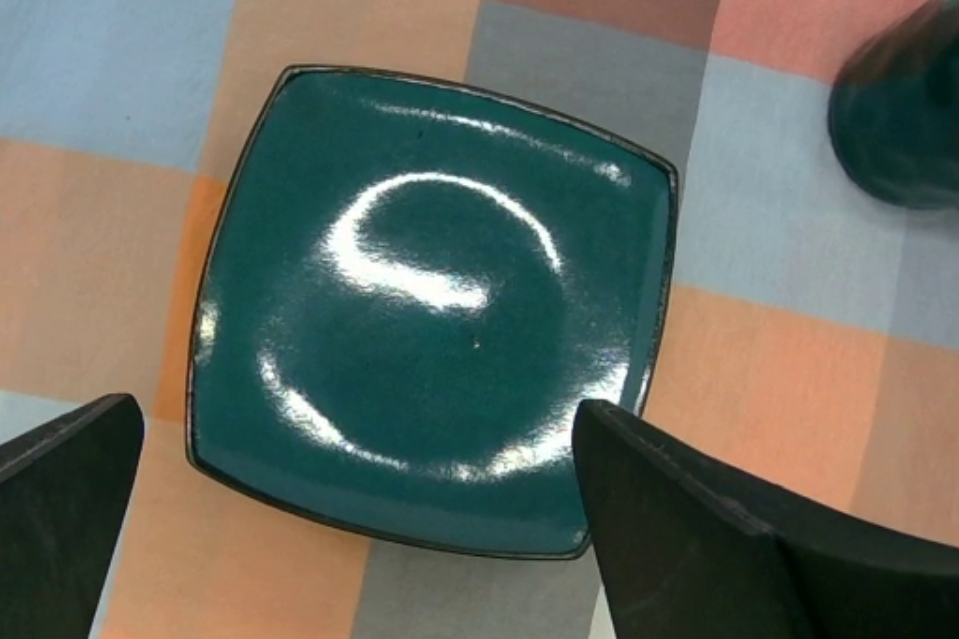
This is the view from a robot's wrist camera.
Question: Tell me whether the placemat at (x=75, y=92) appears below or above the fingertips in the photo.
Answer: above

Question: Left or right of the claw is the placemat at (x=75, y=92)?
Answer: left

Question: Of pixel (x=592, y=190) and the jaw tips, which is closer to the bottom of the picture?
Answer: the jaw tips

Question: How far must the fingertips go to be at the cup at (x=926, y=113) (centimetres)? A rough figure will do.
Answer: 25 centimeters

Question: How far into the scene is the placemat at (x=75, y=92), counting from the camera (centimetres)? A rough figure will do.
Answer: 31 centimeters

